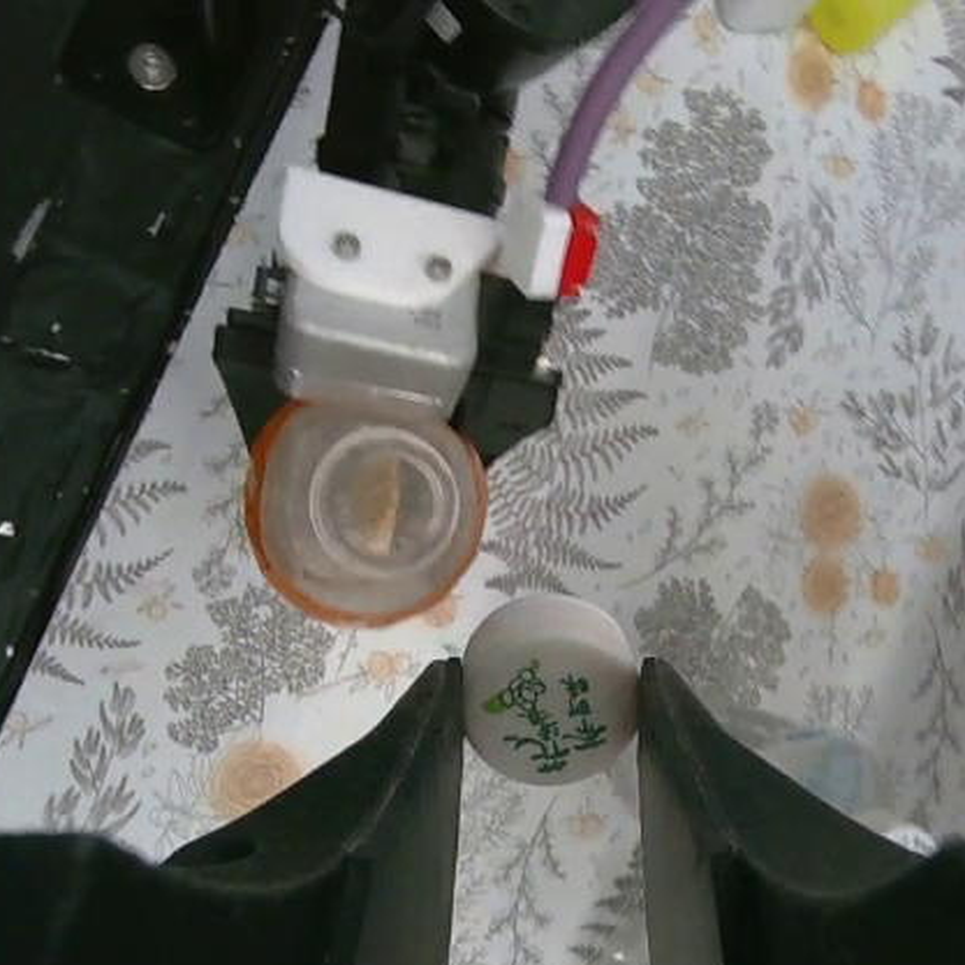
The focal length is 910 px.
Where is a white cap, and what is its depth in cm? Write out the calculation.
Pixel: (549, 660)
Endpoints: (550, 595), (550, 783)
Size in the image = 783 - 595 = 188 px
True size ≈ 3.0 cm
Distance from the camera = focal length · true size / size in the image = 910 · 3.0 / 188 = 14.5 cm
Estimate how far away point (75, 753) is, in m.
0.39
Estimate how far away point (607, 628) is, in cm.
14.2
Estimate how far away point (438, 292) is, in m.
0.20
